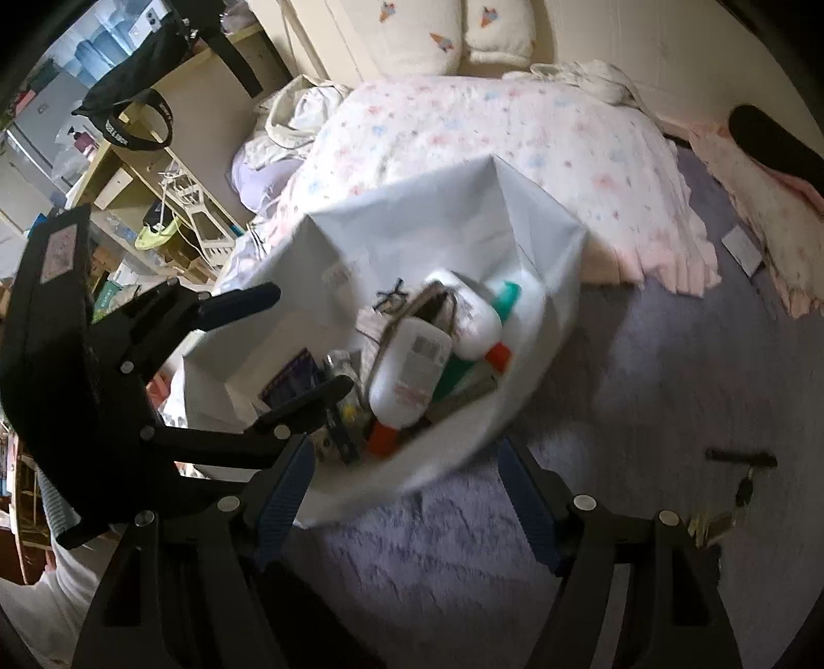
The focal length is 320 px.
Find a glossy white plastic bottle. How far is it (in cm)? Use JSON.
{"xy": [410, 368], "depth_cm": 27.7}
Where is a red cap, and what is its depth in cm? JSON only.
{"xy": [381, 446], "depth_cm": 28.1}
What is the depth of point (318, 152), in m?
0.426
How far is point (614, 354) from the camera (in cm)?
27.9
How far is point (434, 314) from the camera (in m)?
0.293
